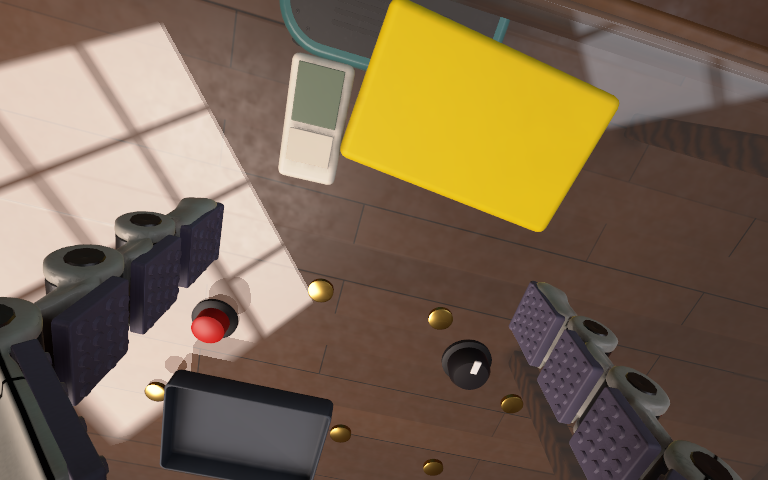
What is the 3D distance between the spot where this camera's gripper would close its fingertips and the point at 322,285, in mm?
290

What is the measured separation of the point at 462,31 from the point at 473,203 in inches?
5.88

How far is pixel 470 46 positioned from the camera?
0.32 metres

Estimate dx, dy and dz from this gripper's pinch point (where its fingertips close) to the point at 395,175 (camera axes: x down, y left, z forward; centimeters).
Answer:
(-7.2, -1.4, 22.1)

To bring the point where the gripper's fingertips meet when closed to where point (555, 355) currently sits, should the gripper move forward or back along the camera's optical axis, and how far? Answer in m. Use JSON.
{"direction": "back", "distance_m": 0.026}

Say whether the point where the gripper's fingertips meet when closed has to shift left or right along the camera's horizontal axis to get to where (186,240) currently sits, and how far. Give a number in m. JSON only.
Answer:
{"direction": "left", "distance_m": 0.057}

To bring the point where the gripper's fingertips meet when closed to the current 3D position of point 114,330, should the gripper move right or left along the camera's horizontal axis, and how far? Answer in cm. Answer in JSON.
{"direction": "left", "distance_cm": 5.7}

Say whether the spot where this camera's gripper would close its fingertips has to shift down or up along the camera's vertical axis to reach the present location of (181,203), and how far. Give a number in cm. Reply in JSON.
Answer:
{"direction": "up", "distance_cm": 2.3}

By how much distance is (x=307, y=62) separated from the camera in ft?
1.09

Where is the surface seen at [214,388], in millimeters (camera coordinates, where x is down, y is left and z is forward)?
(178, 203, 469)

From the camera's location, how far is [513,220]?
38.7cm

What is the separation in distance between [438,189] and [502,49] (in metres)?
0.13

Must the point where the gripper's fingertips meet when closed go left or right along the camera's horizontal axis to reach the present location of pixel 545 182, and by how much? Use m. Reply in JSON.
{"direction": "right", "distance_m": 0.156}

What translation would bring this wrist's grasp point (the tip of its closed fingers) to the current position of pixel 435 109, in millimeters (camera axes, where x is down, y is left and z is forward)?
(-125, -48, 195)

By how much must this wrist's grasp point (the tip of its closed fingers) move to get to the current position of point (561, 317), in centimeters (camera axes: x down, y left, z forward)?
(1.5, -6.2, -1.9)

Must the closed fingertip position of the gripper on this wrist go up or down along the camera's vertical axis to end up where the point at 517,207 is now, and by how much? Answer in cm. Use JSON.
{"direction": "up", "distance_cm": 4.2}

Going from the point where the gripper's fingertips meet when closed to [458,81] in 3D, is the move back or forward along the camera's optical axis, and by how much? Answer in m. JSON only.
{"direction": "forward", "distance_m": 0.186}

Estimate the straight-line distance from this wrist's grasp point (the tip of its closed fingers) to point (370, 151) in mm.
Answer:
229

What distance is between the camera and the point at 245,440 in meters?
0.53

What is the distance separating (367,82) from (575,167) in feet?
0.68
